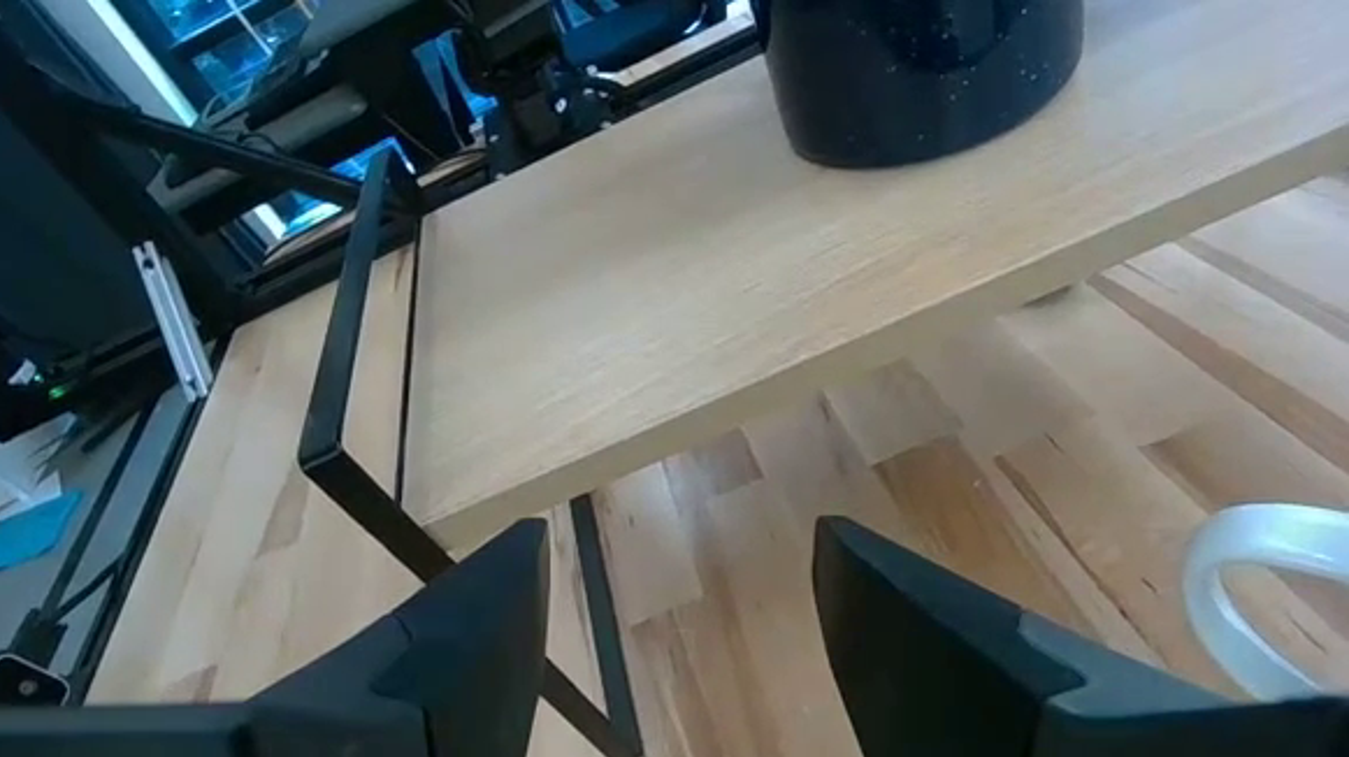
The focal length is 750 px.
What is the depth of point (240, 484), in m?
0.53
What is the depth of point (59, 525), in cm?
244.6
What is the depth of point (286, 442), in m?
0.55
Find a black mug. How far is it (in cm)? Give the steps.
Position in the image: (909, 77)
Opposite edges: (774, 83), (1064, 83)
Size in the image = 1064 - 774 = 290 px
Actual size: about 8.1 cm
Depth = focal length * actual size / size in the image = 750 * 8.1 / 290 = 20.9 cm
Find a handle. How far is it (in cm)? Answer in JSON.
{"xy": [1252, 535], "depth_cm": 15.9}
